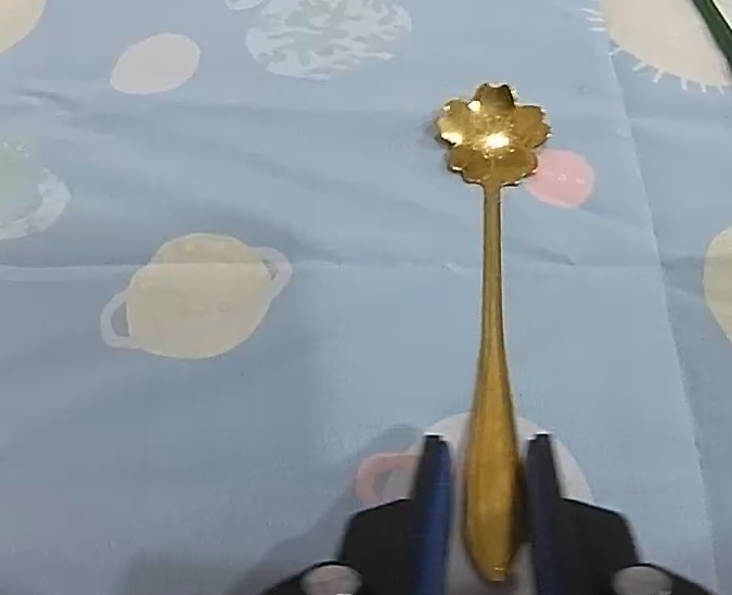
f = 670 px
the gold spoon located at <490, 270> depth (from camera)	15 cm.
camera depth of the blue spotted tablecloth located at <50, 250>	16 cm.
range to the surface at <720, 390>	13 cm.
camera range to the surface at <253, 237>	16 cm.
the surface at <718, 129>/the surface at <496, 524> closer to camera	The surface at <496, 524>.
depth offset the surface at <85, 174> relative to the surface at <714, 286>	3 cm.
